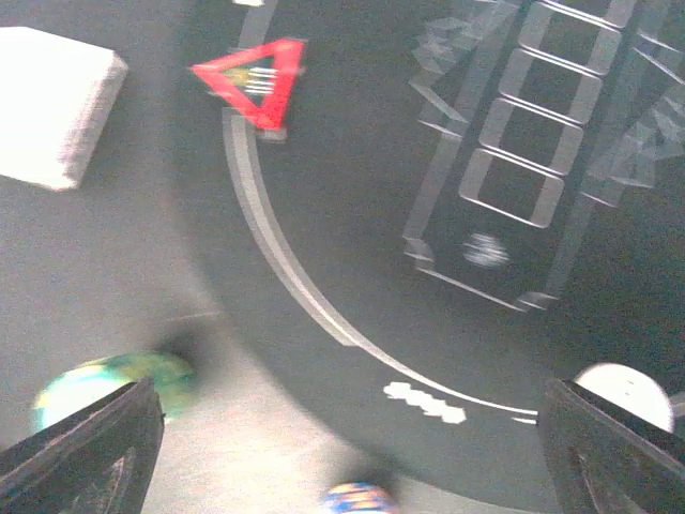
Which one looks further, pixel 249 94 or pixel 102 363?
pixel 249 94

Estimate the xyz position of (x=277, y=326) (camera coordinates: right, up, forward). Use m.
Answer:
(-0.035, -0.039, 0.243)

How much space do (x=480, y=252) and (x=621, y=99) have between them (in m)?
0.131

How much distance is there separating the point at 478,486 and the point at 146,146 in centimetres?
28.2

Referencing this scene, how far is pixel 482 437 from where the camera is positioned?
0.228 m

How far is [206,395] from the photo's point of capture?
241 mm

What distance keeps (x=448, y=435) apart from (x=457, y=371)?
0.115 feet

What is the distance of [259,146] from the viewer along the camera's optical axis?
0.855 feet

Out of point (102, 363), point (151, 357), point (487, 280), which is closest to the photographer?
point (102, 363)

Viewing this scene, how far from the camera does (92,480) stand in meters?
0.075

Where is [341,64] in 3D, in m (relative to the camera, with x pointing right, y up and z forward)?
(0.002, 0.123, 0.266)

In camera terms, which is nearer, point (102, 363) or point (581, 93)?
point (102, 363)

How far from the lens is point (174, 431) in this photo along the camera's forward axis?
23.9cm

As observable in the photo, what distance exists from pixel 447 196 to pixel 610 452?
19.3 cm

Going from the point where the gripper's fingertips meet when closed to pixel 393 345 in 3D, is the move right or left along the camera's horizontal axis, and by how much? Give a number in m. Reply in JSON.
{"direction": "right", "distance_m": 0.029}

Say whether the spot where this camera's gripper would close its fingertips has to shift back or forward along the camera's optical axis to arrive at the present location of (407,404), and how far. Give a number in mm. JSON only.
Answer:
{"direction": "forward", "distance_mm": 137}

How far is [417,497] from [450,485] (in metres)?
0.019

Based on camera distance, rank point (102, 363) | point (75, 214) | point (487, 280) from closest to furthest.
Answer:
point (102, 363)
point (487, 280)
point (75, 214)

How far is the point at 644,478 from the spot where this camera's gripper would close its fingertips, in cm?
5.5

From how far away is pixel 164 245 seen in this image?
256 mm

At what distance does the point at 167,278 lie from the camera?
0.252 m

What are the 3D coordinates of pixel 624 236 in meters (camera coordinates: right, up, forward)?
(0.166, 0.013, 0.240)

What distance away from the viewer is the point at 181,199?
0.259m

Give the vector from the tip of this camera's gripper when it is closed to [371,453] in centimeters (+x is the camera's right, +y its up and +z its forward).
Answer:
(1.6, -7.4, 13.4)

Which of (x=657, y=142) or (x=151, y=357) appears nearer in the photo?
(x=151, y=357)

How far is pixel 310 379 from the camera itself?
23.7cm

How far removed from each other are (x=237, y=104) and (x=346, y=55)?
3.03 inches
